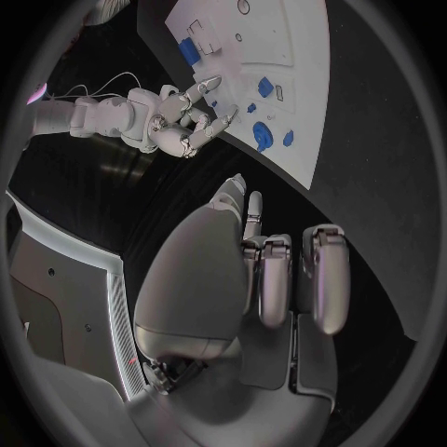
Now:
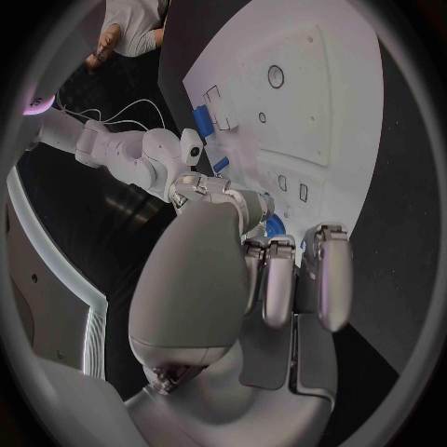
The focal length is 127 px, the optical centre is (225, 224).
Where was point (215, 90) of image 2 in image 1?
[197, 23]
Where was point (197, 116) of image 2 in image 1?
[183, 49]
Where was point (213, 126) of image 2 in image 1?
[199, 53]
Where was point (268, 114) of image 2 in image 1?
[242, 34]
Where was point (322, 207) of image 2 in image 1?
[296, 102]
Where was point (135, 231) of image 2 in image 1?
[135, 183]
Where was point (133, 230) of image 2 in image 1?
[133, 182]
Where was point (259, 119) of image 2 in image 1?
[236, 39]
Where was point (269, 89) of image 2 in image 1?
[240, 15]
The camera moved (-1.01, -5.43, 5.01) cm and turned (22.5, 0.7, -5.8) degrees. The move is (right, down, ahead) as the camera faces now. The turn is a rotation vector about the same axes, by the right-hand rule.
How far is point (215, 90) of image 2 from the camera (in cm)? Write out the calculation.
In image 1: (197, 23)
Lens distortion: too large to triangulate
Depth ≈ 16.3 cm
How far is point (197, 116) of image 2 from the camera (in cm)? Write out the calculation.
In image 1: (183, 49)
Lens distortion: too large to triangulate
Depth ≈ 24.1 cm
